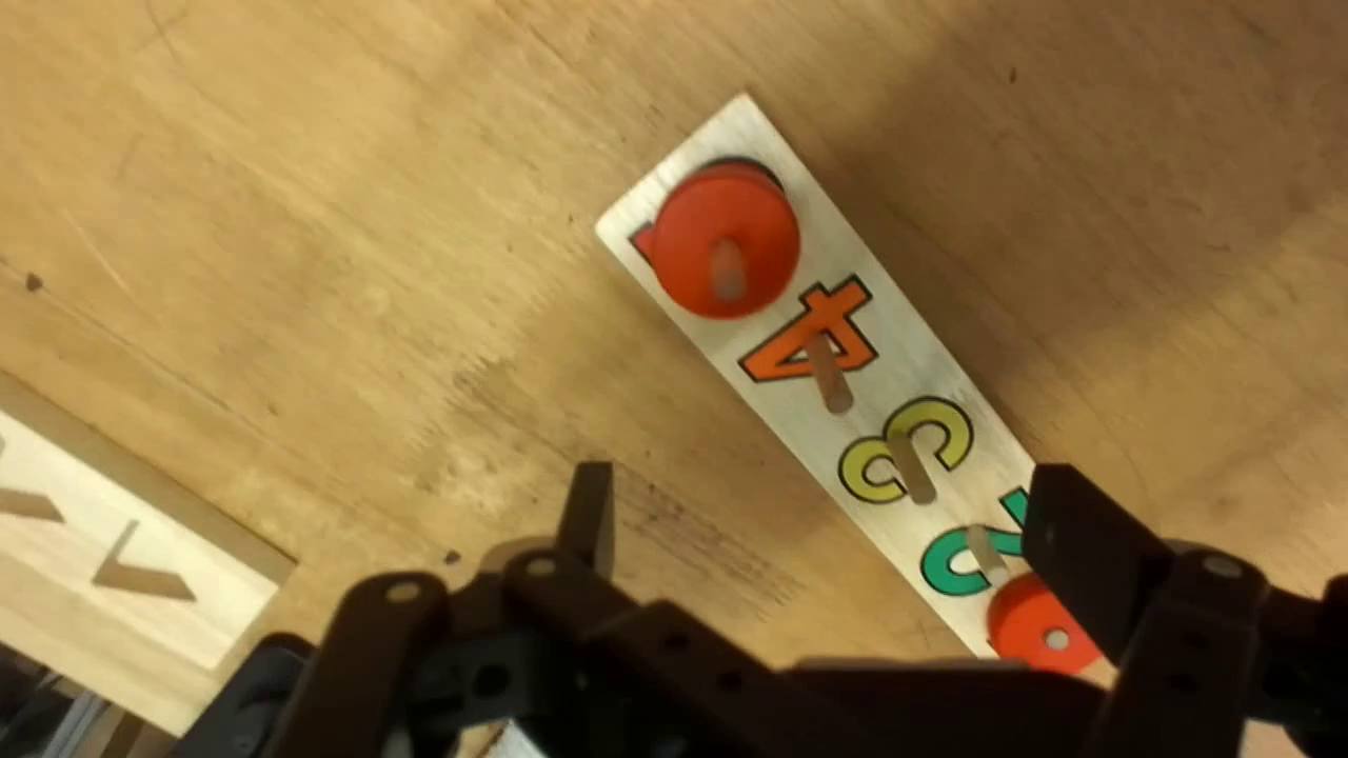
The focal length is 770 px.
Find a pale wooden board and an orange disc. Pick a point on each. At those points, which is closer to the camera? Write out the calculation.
Pale wooden board: at (914, 370), depth ≈ 23.0 cm
Orange disc: at (728, 203), depth ≈ 19.9 cm
Comparison: 19.9 < 23.0
Closer to the camera: orange disc
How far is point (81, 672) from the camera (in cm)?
29.7
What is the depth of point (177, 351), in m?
0.24
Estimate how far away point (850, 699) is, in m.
0.09
